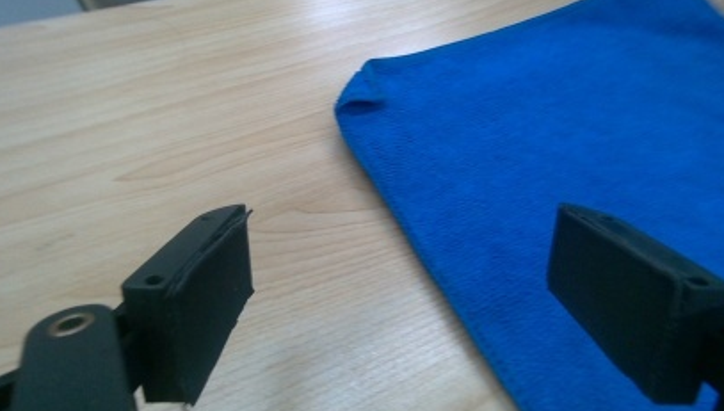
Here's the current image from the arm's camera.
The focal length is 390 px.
**Can you tell how far the cloth seen at (550, 141) is from the camera in centimetres? No need to be exact.**
Seen from the camera, the cloth seen at (550, 141) lies at a depth of 21 centimetres.

**From the camera's point of view, which is nearer: pixel (64, 184) or pixel (516, 111)?**
When pixel (64, 184) and pixel (516, 111) are compared by distance to the camera, the closer is pixel (64, 184).

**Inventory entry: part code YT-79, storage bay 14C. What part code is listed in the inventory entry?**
The part code listed is YT-79.

**distance from camera to pixel (532, 191) in centimetres? No need to be exact.**
Pixel (532, 191) lies at roughly 18 centimetres from the camera.

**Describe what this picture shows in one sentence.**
A blue cloth with one corner slightly folded lies on a light wooden surface, with two black gripper fingers in the foreground.

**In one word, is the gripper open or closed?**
Open

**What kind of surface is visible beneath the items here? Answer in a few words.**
A light wood-grain surface

